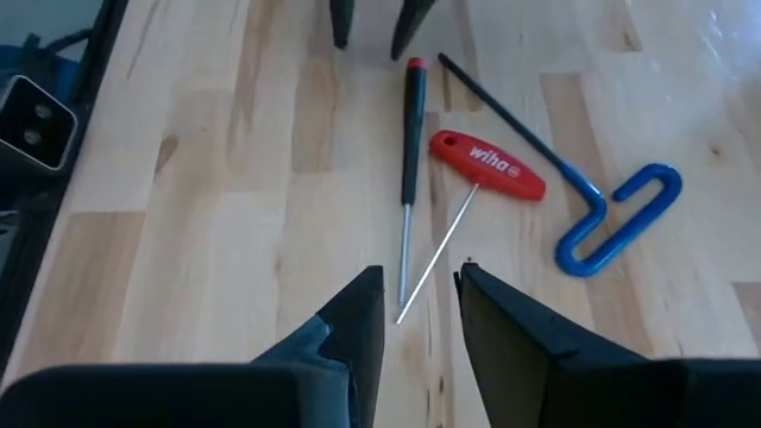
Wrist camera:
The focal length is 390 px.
In the eye-in-hand camera, how far vertically is the slim screwdriver at (416, 67) from the gripper's approach line? Answer in a sentence.
=> The up/down move of the end effector in its own frame that lines it up with the slim screwdriver at (416, 67) is 2.3 inches up.
Measured only along the gripper's pointing direction, how far away from the fingertips is the blue hex key at (656, 171)? Answer in a sentence.
=> Counting only the direction the gripper points, the blue hex key at (656, 171) is ahead of the jaw tips by 5.7 inches.
Is the gripper lined up with the red-handled screwdriver at (495, 171) to within 1.5 inches?
=> No
Does the blue hex key at (656, 171) lie on the left-hand or right-hand side of the gripper? Answer in a sentence.
=> From the hand's current position, the blue hex key at (656, 171) is to the right.
